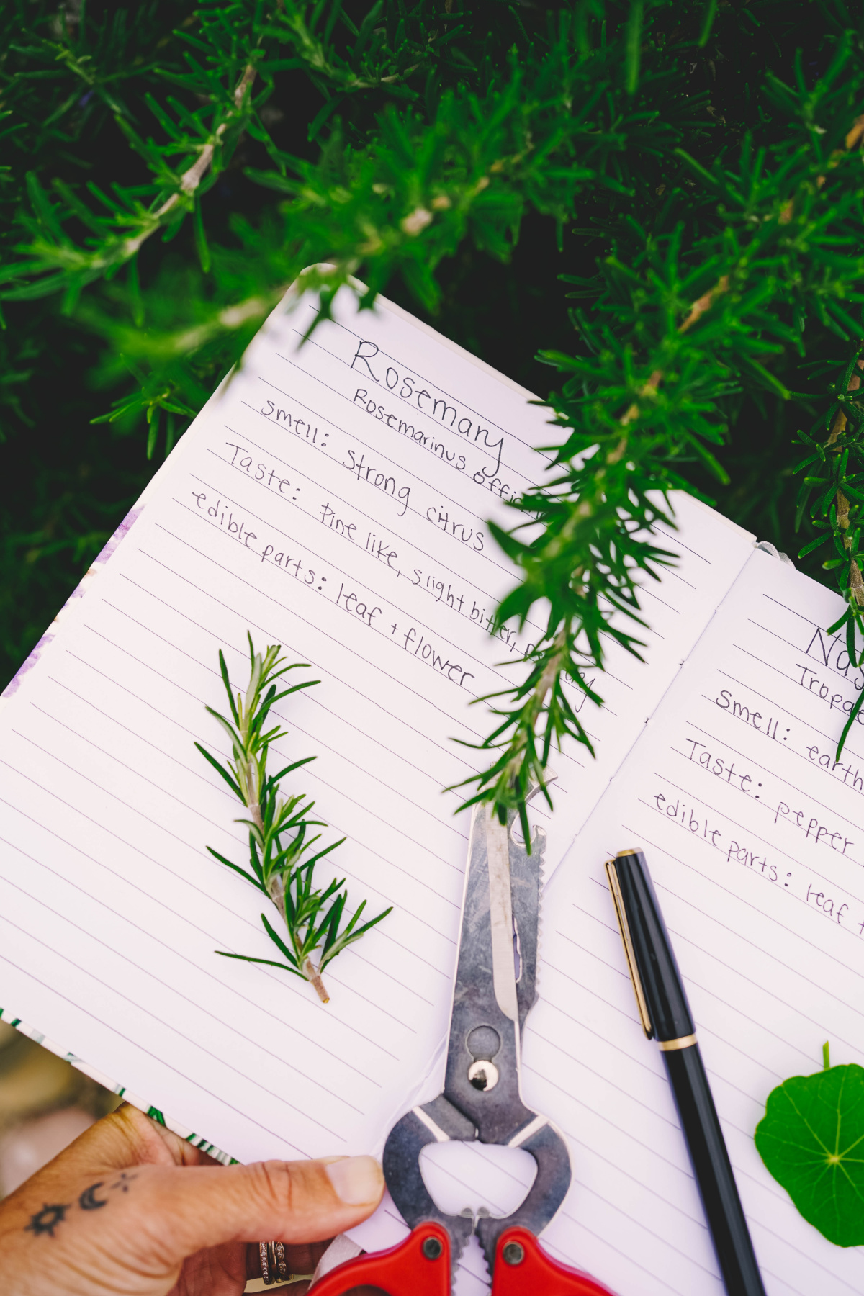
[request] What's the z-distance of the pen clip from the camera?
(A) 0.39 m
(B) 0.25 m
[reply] B
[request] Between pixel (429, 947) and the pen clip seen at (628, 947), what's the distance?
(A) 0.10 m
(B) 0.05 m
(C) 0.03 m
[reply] B
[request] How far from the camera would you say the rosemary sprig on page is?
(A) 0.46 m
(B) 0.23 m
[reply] B
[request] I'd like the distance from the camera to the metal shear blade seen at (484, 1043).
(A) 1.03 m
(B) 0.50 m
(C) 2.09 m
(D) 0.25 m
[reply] D
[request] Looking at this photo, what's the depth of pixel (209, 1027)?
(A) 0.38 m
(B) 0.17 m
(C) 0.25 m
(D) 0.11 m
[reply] C
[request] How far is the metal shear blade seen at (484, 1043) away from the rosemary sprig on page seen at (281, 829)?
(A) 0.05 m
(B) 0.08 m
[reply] B
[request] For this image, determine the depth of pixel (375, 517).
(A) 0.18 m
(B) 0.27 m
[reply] B
